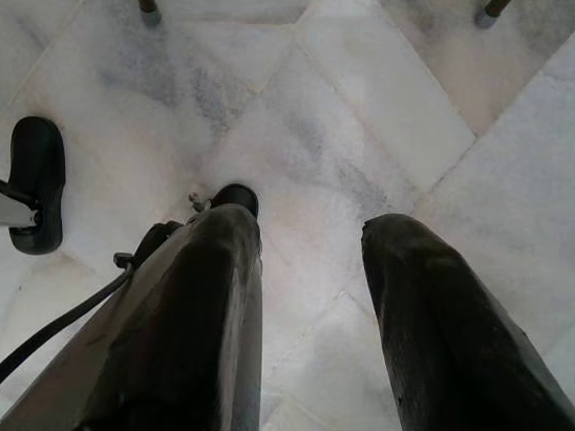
What's the straight distance from the spot at 23,284 over to the spot at 414,157, in meters?
=> 0.638 m.
depth of the pale marble floor seen at 385,83
[meters]
=> 0.629 m.
Please estimate how far the spot at 18,131 lies from the spot at 292,261. [meters]
=> 0.445 m.
depth from camera for the spot at 23,284
[meters]
=> 0.647 m.
